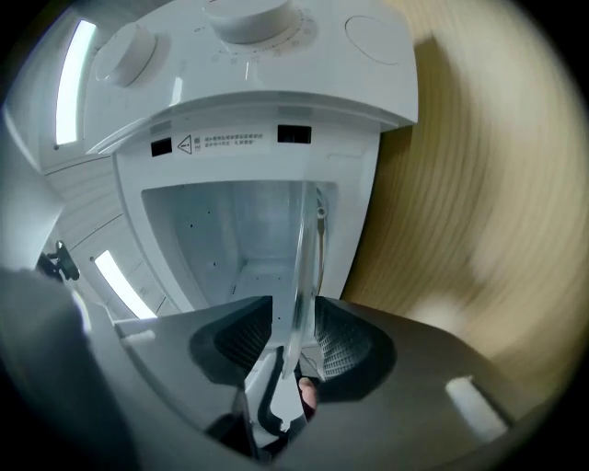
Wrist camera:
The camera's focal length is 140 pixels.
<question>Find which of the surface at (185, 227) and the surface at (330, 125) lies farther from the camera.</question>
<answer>The surface at (185, 227)</answer>
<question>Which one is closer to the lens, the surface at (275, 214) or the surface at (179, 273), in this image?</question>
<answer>The surface at (179, 273)</answer>
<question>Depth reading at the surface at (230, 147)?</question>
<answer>Approximately 7.7 centimeters</answer>
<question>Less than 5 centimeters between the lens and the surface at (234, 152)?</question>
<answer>No</answer>
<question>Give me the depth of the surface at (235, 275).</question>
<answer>Approximately 32.9 centimeters</answer>
